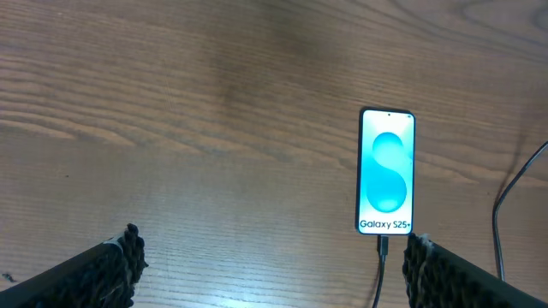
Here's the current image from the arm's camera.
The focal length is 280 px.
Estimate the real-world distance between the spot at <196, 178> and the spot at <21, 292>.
approximately 0.261 m
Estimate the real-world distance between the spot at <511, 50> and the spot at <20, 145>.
approximately 0.643 m
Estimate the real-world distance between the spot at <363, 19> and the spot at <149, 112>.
approximately 0.295 m
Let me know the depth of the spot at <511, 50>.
approximately 0.408 m
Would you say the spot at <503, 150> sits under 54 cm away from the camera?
yep
